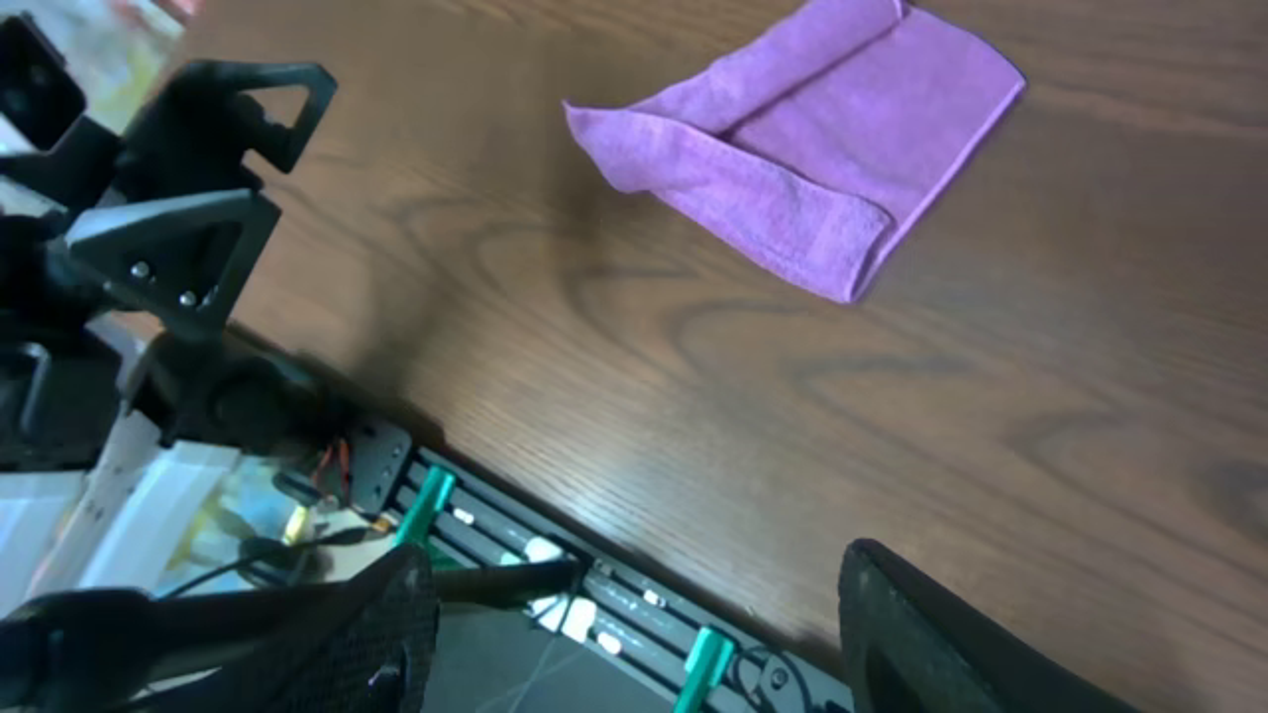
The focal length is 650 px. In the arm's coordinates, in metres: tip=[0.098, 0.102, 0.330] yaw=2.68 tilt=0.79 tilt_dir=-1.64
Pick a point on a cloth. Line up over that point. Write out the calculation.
Cloth: pixel (803, 147)
Going straight down, the gripper lands at: (826, 556)
Gap right in the image ≈ 0.007 m, ignoring height (the point only appears left of the landing spot because of the viewpoint)
Gap up in the image ≈ 0.288 m
Image right, in the arm's axes = (cos(yaw), sin(yaw)) = (cos(2.68), sin(2.68)) = (-0.895, 0.445)
Image up, in the arm's axes = (-sin(yaw), cos(yaw)) = (-0.445, -0.895)
Move = gap right × image right + gap up × image up = 0.007 × (-0.895, 0.445) + 0.288 × (-0.445, -0.895) = (-0.134, -0.255) m
New position = tip + move = (0.098, 0.102) + (-0.134, -0.255) = (-0.036, -0.153) m
Length of the move = √((-0.134)² + (-0.255)²) = 0.288 m
Lined up already (within 0.02 m)? 0.288 ≥ 0.02, so no
